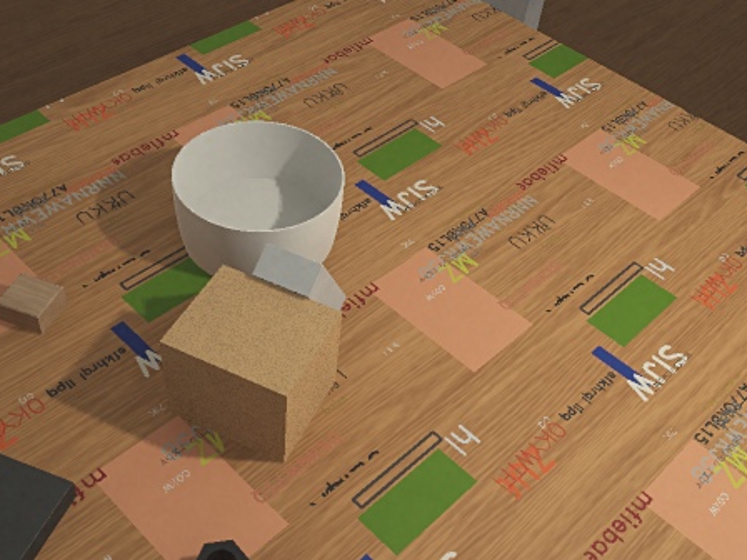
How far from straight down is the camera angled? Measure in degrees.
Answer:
44
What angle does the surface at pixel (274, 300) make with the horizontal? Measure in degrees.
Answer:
0
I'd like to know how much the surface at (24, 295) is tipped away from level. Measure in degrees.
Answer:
0
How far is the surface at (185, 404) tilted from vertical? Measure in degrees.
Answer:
0
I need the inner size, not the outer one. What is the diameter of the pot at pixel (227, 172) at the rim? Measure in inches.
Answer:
6.7
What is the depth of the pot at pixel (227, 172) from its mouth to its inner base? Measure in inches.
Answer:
2.9
